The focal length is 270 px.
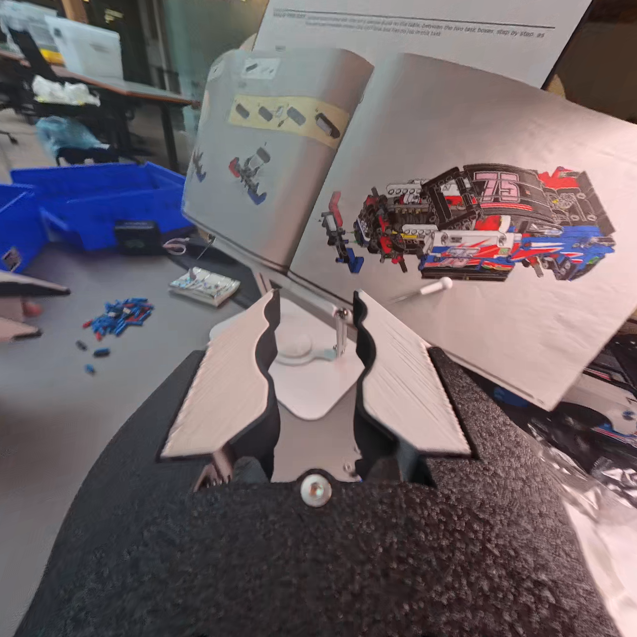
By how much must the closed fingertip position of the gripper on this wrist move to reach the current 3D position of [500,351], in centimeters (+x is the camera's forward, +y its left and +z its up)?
(5.8, -14.4, -4.0)

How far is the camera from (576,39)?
2.450m

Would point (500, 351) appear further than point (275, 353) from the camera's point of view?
Yes

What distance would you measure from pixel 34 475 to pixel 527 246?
1.532ft

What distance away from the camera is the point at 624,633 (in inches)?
8.26

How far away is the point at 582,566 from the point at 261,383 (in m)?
0.074

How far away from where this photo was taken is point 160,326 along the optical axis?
415mm

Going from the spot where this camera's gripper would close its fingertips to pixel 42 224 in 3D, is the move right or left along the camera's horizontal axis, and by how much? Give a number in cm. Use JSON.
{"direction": "left", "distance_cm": 53.0}

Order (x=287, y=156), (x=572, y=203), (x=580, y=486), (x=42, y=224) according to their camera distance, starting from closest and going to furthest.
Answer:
(x=572, y=203) → (x=287, y=156) → (x=580, y=486) → (x=42, y=224)

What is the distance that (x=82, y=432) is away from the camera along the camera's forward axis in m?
0.284

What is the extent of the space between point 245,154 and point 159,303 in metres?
0.300

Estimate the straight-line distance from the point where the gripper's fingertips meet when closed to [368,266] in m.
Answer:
0.094

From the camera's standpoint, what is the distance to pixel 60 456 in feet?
0.867

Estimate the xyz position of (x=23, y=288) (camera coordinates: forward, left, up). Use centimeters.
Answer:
(23.5, 25.9, 2.6)

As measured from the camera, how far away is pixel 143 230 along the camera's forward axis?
0.524 m

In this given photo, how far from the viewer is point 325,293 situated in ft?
0.811

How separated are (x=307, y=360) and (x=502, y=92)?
0.339m

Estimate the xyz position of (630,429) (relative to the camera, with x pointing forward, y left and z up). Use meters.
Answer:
(0.286, -0.335, -0.119)

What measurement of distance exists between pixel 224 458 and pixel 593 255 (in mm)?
256

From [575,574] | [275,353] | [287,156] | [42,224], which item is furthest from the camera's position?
[42,224]

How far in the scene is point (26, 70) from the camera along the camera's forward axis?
340.4 centimetres

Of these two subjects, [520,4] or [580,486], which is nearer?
[520,4]

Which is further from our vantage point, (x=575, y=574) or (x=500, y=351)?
(x=500, y=351)

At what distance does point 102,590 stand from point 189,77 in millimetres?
6646

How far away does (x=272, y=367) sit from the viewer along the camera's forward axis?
386 millimetres

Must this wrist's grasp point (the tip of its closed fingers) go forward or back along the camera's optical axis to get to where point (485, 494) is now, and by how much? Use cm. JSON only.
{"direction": "back", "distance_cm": 9.8}

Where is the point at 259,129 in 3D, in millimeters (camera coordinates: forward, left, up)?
(270, 60, 190)
